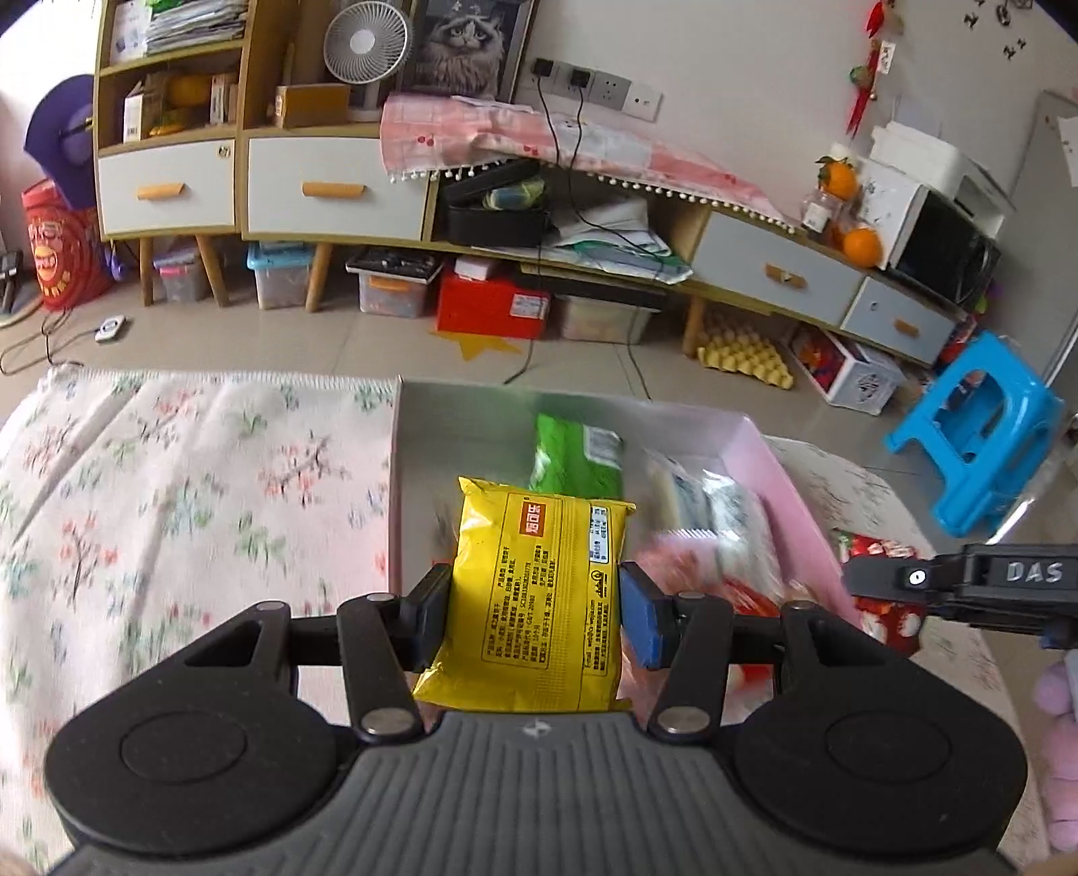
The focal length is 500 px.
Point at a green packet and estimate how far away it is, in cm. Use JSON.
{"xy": [577, 459], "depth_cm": 26.7}
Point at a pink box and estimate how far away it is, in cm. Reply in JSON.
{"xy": [789, 486], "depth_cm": 30.7}
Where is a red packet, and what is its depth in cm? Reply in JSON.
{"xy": [876, 607], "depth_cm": 16.7}
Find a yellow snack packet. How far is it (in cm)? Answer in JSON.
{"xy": [540, 600], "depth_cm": 13.7}
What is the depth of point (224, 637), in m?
0.076
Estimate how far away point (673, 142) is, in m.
1.021
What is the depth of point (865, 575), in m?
0.157
